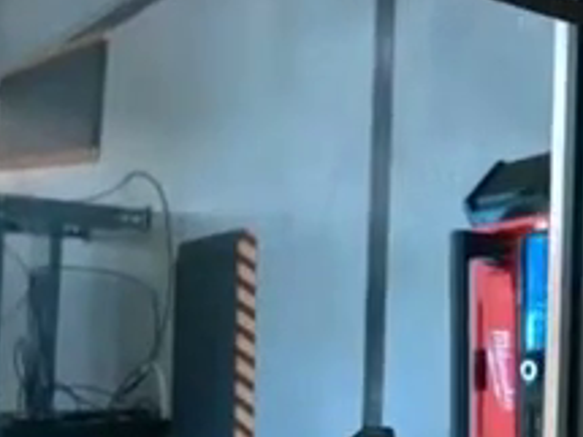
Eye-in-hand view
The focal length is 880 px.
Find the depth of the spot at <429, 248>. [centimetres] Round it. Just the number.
188
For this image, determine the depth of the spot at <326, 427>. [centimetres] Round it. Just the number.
215
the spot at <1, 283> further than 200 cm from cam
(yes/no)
Yes
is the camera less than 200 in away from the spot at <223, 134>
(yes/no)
Yes
